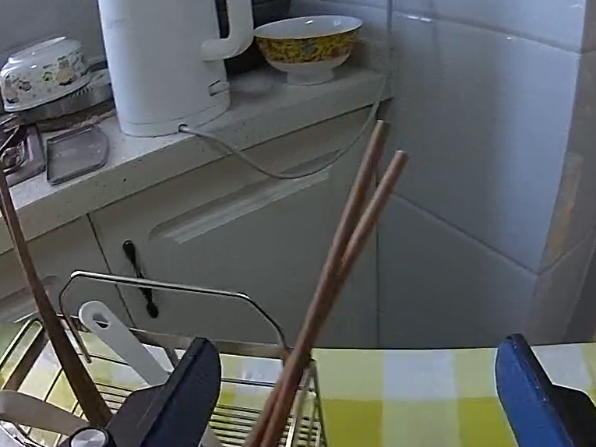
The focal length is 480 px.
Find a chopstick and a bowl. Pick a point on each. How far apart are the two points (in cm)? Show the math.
Chopstick: pixel (86, 394), depth ≈ 21.7 cm
Bowl: pixel (308, 50), depth ≈ 58.7 cm
Gap in the image plane ≈ 32.6 cm
Depth gap = 58.7 - 21.7 = 37.0 cm
Straight-line distance = sqrt(gap in the image plane^2 + depth gap^2) = sqrt(32.6^2 + 37.0^2) = 49.3 cm
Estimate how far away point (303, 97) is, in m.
0.620
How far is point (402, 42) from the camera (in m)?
0.643
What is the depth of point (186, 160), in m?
0.535
